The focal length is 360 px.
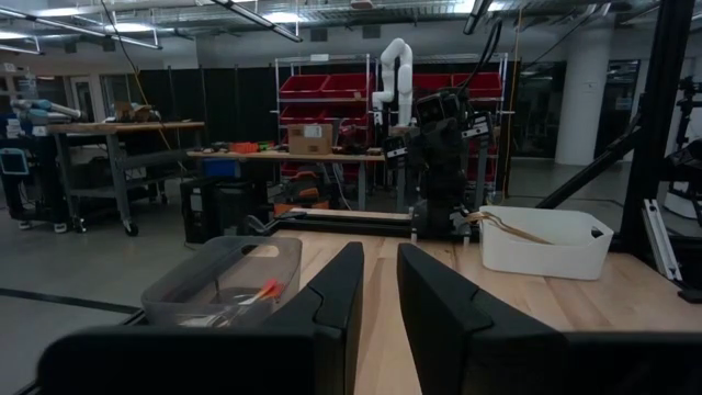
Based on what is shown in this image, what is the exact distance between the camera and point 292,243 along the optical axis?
1.726 feet

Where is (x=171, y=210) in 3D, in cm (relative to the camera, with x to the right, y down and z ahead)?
(-210.4, 10.8, 409.5)

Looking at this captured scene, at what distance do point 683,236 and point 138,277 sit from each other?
2.828 meters

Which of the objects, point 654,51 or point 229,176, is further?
point 229,176

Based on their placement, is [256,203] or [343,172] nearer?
[256,203]

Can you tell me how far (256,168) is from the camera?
11.181ft

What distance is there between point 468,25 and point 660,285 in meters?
5.028

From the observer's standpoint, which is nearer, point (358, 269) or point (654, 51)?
point (358, 269)

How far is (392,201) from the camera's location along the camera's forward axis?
3702 millimetres

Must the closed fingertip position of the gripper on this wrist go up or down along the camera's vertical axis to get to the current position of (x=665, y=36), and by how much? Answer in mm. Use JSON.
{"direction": "up", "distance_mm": 294}

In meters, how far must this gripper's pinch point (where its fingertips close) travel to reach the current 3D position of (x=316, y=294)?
0.043

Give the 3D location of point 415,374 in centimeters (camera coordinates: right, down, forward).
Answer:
(6.4, 17.9, 36.4)

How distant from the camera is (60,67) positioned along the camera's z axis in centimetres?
489.9

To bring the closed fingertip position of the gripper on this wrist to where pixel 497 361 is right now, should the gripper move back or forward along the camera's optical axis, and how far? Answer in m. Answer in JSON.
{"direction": "back", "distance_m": 0.059}

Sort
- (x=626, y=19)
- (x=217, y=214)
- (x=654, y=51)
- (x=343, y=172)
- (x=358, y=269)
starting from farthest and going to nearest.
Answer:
(x=626, y=19) → (x=343, y=172) → (x=217, y=214) → (x=654, y=51) → (x=358, y=269)

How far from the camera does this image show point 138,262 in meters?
2.691

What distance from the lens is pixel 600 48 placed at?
4.745 m

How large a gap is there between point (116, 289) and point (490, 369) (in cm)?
278.3

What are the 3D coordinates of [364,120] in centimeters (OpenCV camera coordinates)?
(12.0, -84.7, 373.8)

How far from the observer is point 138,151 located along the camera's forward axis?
3.624 metres

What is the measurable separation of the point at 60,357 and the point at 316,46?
18.402 feet

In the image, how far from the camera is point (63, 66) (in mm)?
4906

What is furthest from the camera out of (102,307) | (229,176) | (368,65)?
(368,65)

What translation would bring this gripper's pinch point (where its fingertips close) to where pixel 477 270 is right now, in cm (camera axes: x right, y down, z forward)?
(20.4, 10.1, 49.9)

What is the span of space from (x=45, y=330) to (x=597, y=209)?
4.842 m

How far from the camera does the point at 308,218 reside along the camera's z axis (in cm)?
86.3

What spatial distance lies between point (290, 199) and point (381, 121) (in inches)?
37.48
